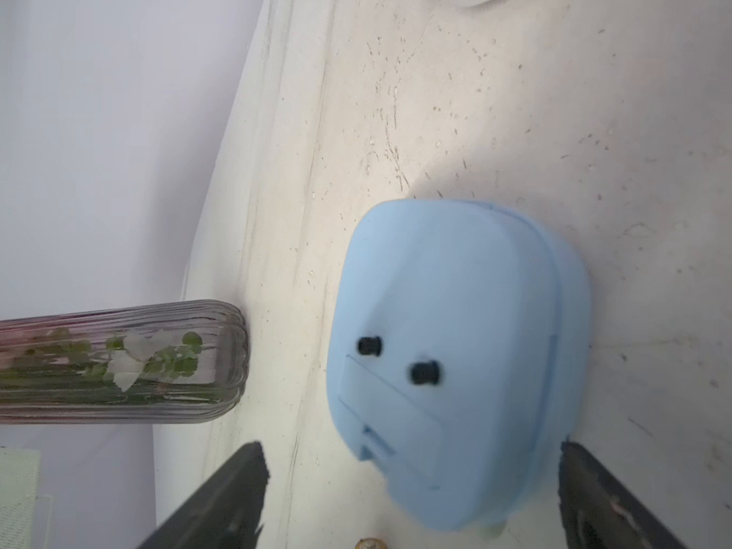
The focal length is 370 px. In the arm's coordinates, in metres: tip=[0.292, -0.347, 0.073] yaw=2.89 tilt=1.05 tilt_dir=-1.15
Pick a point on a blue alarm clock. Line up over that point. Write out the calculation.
Blue alarm clock: at (455, 359)
Going straight down, the gripper lands at: (442, 458)
Offset right in the image ≈ 0.007 m
Offset up in the image ≈ 0.026 m
Image right, in the arm's axes = (cos(yaw), sin(yaw)) = (cos(2.89), sin(2.89)) = (-0.969, 0.249)
Image up, in the arm's axes = (-sin(yaw), cos(yaw)) = (-0.249, -0.969)
Move = offset right × image right + offset up × image up = 0.007 × (-0.969, 0.249) + 0.026 × (-0.249, -0.969) = (-0.013, -0.023) m
Target = tip + move = (0.292, -0.347) + (-0.013, -0.023) = (0.279, -0.370) m
Distance to move = √((-0.013)² + (-0.023)²) = 0.026 m
Lined up before moving (within 0.02 m)? 0.026 ≥ 0.02, so no
